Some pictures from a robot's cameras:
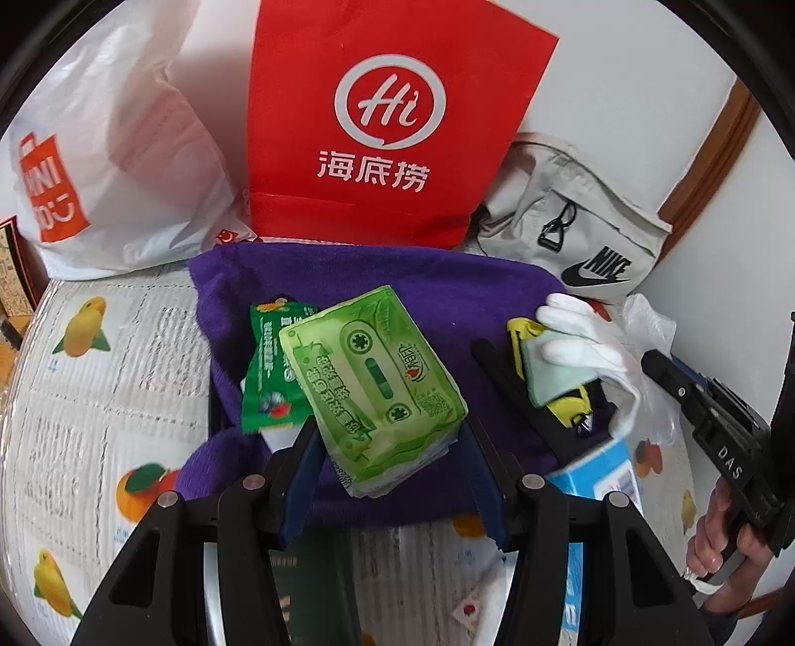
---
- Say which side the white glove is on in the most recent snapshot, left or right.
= right
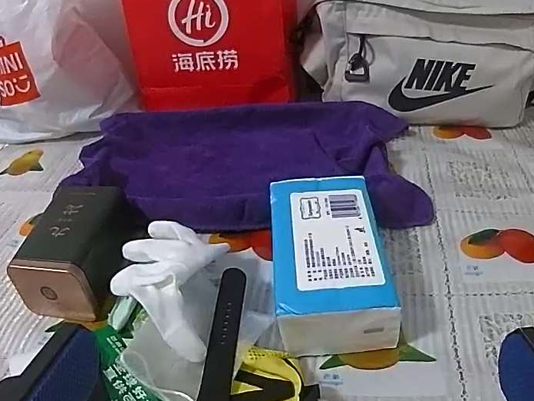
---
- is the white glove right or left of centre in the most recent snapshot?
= left
